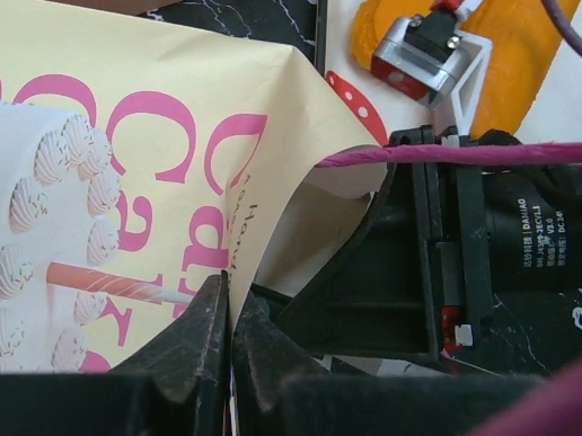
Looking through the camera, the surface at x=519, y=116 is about 34.5 cm away.
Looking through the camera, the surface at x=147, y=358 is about 8.3 cm away.
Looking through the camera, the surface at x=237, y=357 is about 8.8 cm away.
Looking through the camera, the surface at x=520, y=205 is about 21.5 cm away.
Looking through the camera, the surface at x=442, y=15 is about 22.4 cm away.
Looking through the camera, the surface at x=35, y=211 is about 12.8 cm away.
